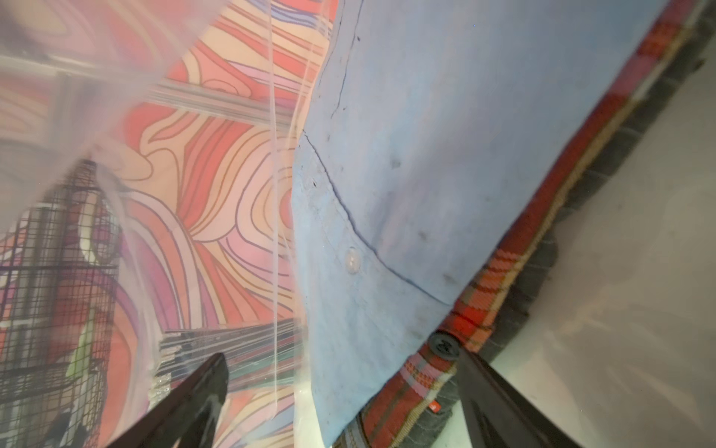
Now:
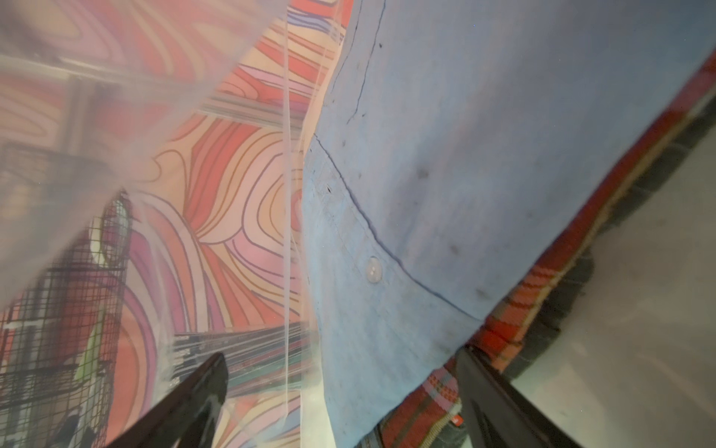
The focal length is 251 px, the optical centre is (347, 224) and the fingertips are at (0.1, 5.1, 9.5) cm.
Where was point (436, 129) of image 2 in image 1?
[405, 118]
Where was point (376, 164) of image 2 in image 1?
[354, 155]
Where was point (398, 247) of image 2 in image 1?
[374, 237]
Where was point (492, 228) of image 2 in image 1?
[456, 213]
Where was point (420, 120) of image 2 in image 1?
[392, 109]
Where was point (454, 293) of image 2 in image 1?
[423, 279]
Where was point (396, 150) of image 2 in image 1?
[371, 140]
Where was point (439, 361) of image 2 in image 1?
[413, 347]
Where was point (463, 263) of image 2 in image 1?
[431, 249]
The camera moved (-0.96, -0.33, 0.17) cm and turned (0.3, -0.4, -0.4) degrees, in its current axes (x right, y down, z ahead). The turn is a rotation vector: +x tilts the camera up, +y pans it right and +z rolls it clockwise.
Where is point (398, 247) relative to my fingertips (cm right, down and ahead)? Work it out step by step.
Same point in image 1: (374, 237)
Lens distortion: small
Without the rotation = (374, 237) rotated by (-0.3, 0.4, 0.4) degrees = (376, 239)
Shift in x = 376 - 398 = -22 px
Pixels from centre = 376 - 347 = 29 px
Depth = (focal length * move right - pixels from centre * move ahead) / shift = (251 * (-0.96) - 29 * 0.17) / (-22) = (-240.96 - 4.93) / (-22) = -245.89 / (-22) = 11.2 cm
Right of the camera = (x - centre x) * depth / focal length = (398 - 347) * 11.2 / 251 = 2.3 cm
Down from the camera = (y - centre y) * depth / focal length = (247 - 224) * 11.2 / 251 = 1.0 cm
Offset = (right, down, depth) - fingertips = (2.3, 1.0, 11.2) - (0.1, 5.1, 9.5) = (2.2, -4.1, 1.7) cm
Would the fingertips close on that exact spot? no
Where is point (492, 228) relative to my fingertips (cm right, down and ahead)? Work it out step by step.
Same point in image 1: (456, 213)
Lens distortion: small
Without the rotation = (456, 213) rotated by (-0.3, 0.4, 0.4) degrees = (458, 215)
Shift in x = 458 - 492 = -34 px
Pixels from centre = 458 - 347 = 111 px
Depth = (focal length * move right - pixels from centre * move ahead) / shift = (251 * (-0.96) - 111 * 0.17) / (-34) = (-240.96 - 18.87) / (-34) = -259.83 / (-34) = 7.6 cm
Right of the camera = (x - centre x) * depth / focal length = (492 - 347) * 7.6 / 251 = 4.4 cm
Down from the camera = (y - centre y) * depth / focal length = (228 - 224) * 7.6 / 251 = 0.1 cm
Offset = (right, down, depth) - fingertips = (4.4, 0.1, 7.6) - (0.1, 5.1, 9.5) = (4.3, -5.0, -1.9) cm
Would the fingertips close on that exact spot? no
